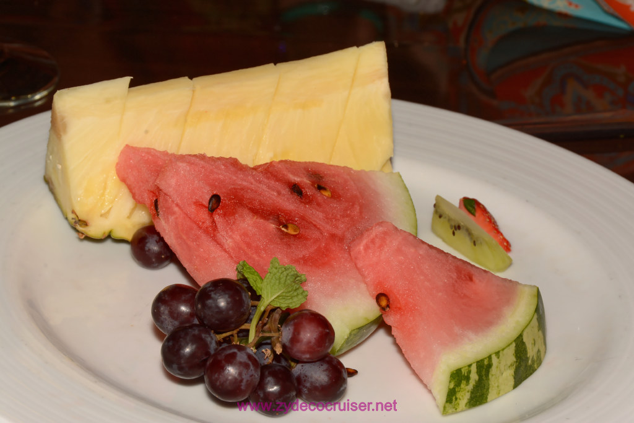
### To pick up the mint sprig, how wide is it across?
I'd estimate 2.1 centimetres.

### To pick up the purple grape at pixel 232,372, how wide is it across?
I'd estimate 1.9 centimetres.

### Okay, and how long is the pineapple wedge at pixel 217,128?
About 14.8 centimetres.

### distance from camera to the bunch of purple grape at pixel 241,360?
The depth is 30.1 centimetres.

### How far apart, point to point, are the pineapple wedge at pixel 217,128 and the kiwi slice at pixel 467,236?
Roughly 11.5 centimetres in a straight line.

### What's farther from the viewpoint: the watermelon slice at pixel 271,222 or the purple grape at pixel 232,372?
The watermelon slice is deeper.

